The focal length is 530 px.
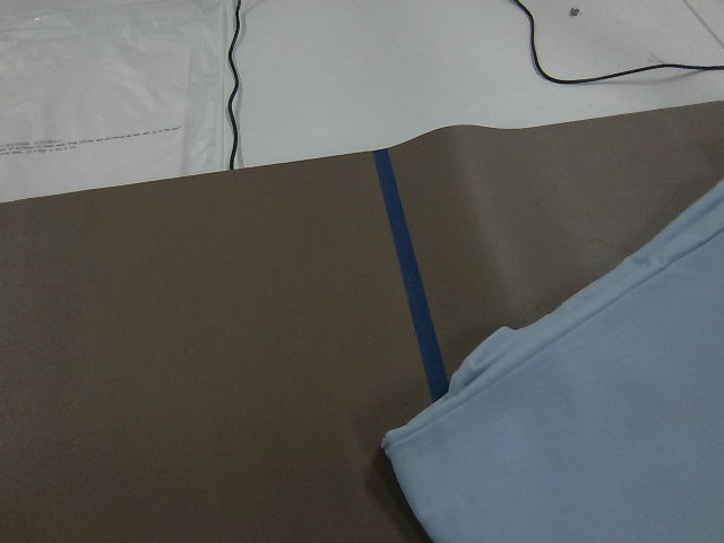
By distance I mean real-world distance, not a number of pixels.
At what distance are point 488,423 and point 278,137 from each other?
35.8 centimetres

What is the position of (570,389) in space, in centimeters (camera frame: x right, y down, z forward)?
(10.4, 5.8, 26.3)

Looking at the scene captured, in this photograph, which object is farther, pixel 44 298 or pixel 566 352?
pixel 44 298

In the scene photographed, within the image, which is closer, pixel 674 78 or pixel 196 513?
pixel 196 513

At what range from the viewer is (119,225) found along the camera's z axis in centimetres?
32.8

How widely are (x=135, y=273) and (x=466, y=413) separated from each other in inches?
8.02

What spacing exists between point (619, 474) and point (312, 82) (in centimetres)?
46.1

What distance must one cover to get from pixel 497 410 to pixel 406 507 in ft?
0.21

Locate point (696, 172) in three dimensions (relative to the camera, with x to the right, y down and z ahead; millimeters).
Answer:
(212, -65, 333)

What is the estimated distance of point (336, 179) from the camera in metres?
0.34

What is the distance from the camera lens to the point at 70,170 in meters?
0.49

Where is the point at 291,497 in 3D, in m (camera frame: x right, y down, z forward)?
(-0.033, 0.102, 0.242)

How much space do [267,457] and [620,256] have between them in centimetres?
22.4

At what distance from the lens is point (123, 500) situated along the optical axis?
0.800ft

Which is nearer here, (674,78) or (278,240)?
(278,240)

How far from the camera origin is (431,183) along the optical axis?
335 millimetres

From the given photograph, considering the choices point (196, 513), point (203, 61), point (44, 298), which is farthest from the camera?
point (203, 61)

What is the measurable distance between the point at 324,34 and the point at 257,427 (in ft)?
1.58

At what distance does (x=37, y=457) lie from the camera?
0.26 meters

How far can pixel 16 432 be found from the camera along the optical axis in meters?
0.26

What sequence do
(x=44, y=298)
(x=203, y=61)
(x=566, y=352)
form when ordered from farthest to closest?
1. (x=203, y=61)
2. (x=44, y=298)
3. (x=566, y=352)

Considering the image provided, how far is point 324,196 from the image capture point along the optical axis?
0.33m

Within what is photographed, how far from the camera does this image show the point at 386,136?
1.671 feet
